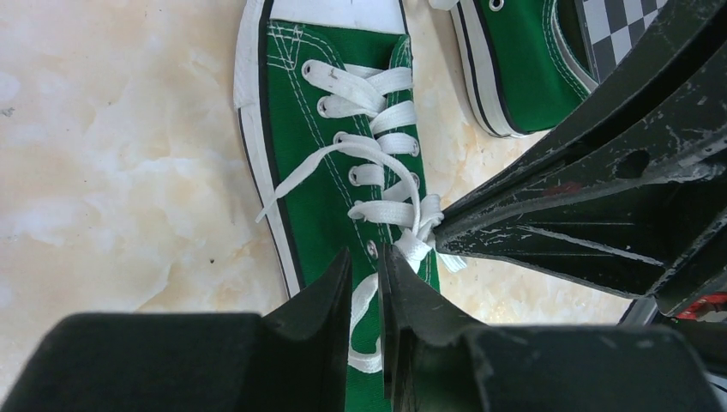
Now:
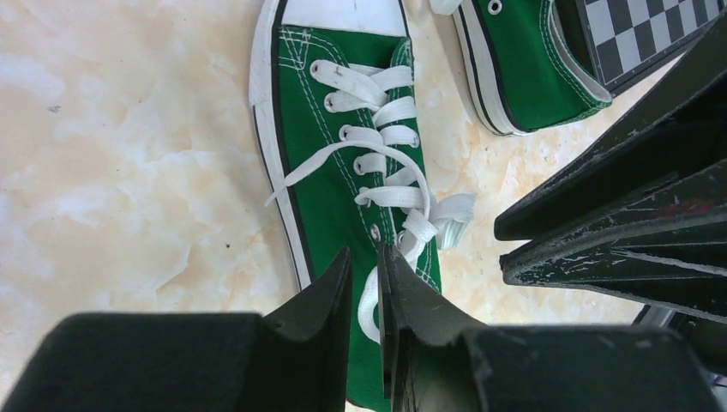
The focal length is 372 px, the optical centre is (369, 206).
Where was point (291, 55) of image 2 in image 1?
[281, 53]
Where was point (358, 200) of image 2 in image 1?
[353, 213]
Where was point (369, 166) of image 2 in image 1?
[365, 178]
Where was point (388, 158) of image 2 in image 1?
[386, 168]
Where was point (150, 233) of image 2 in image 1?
[124, 250]
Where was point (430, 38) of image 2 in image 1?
[427, 34]
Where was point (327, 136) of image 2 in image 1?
[320, 143]
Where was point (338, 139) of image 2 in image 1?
[331, 145]
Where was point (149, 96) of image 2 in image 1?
[120, 97]
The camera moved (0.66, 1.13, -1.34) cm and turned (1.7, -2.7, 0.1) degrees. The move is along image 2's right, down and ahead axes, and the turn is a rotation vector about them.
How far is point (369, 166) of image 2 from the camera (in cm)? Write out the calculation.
In image 1: (365, 178)
Lens distortion: small
Corrected for the turn = (365, 178) rotated by (-1.7, 2.7, -0.1) degrees = (382, 189)
Disparity in y = 189 - 166 = 23 px
Pixels from centre = 189 - 206 = -17 px
Depth = (focal length · move down - pixels from centre · move ahead) / disparity = (372 · 1.13 - (-17) · (-1.34)) / 23 = (420.36 - 22.78) / 23 = 397.58 / 23 = 17.3 cm
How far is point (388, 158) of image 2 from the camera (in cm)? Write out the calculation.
In image 1: (386, 168)
Lens distortion: small
Corrected for the turn = (386, 168) rotated by (-1.7, 2.7, -0.1) degrees = (403, 179)
Disparity in y = 179 - 158 = 21 px
Pixels from centre = 179 - 206 = -27 px
Depth = (focal length · move down - pixels from centre · move ahead) / disparity = (372 · 1.13 - (-27) · (-1.34)) / 21 = (420.36 - 36.18) / 21 = 384.18 / 21 = 18.3 cm
